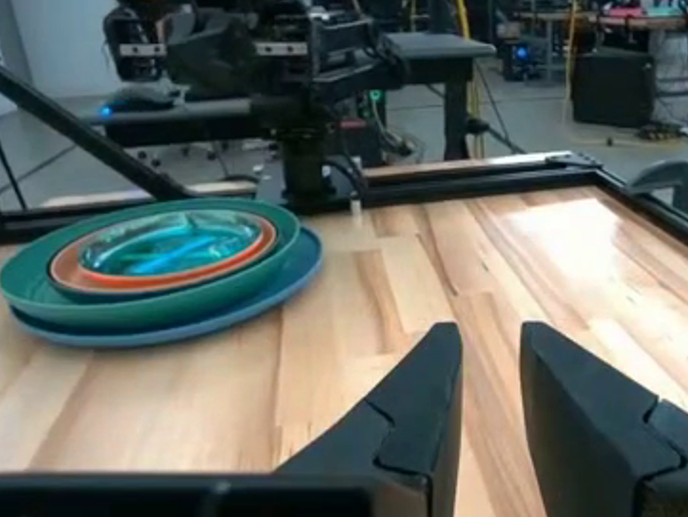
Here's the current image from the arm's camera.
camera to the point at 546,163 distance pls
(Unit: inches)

Its depth is about 31.6 inches.

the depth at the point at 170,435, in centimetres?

Close to 39.1 centimetres.

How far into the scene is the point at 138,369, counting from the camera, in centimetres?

Somewhere near 46.5 centimetres.

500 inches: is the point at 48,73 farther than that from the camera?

no

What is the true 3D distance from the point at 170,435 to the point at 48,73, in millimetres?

Estimated: 5754 millimetres.

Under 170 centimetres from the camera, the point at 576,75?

no

